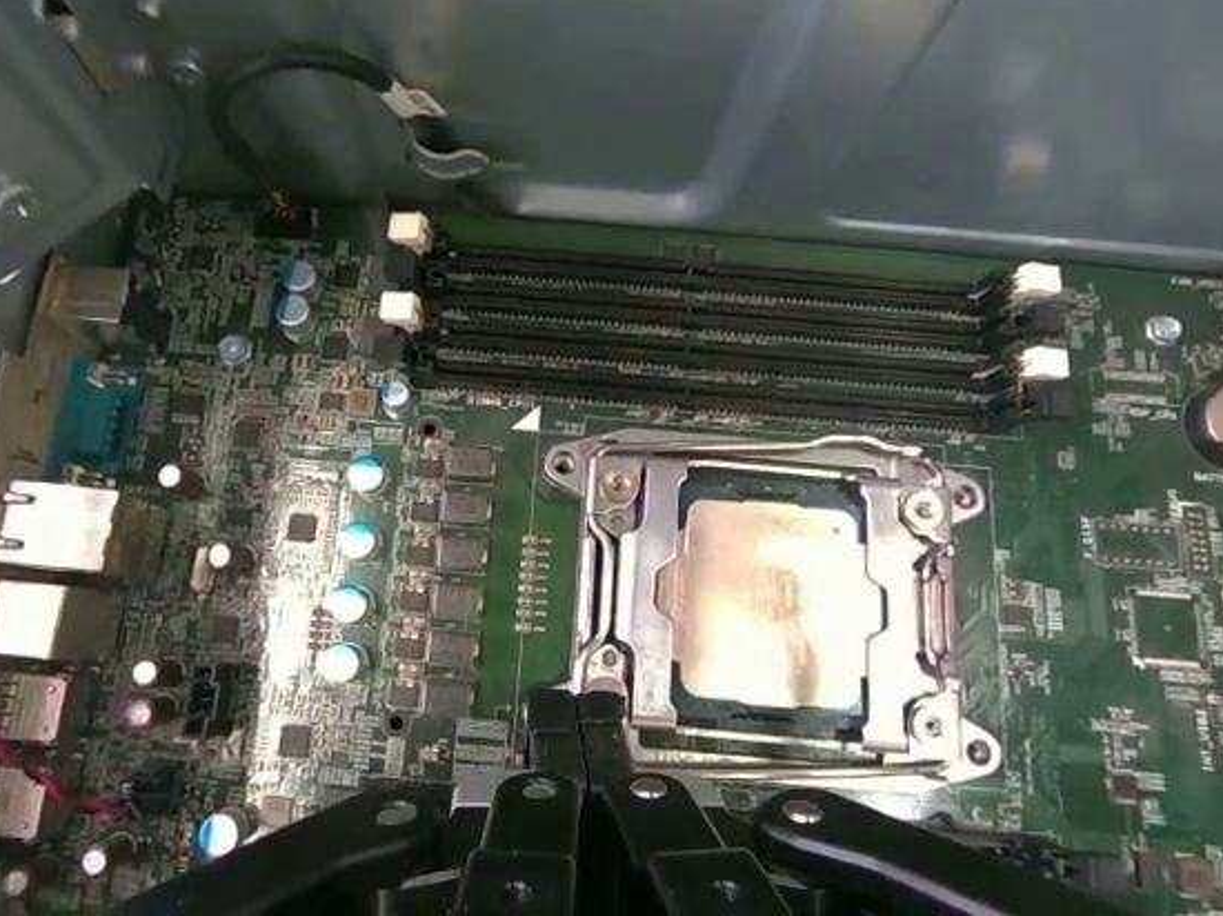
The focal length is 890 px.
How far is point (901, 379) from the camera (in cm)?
21.0
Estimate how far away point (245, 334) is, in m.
0.21
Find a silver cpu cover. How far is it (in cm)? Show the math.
Position in the image: (757, 599)
Endpoints: (577, 609), (955, 609)
Apparent size = 955 − 577 = 378 px
True size ≈ 8.3 cm
Depth = focal length × true size / apparent size = 890 × 8.3 / 378 = 19.5 cm
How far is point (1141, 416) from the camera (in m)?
0.21
